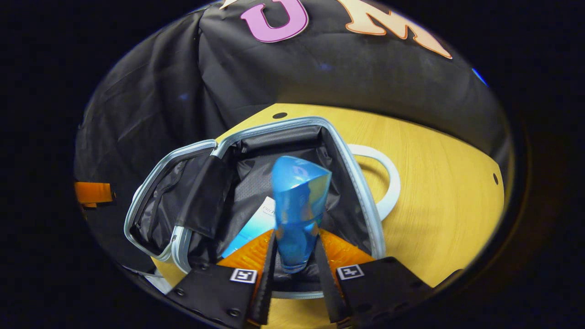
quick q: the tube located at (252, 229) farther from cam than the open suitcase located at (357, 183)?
yep
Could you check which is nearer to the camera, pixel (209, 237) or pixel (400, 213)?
pixel (209, 237)
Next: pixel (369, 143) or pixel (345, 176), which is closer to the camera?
pixel (345, 176)
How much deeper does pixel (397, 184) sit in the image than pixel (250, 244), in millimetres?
56mm
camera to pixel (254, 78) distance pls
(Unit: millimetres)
552mm
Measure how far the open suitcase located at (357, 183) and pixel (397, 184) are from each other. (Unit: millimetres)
65mm
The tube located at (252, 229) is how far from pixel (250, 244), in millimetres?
88mm
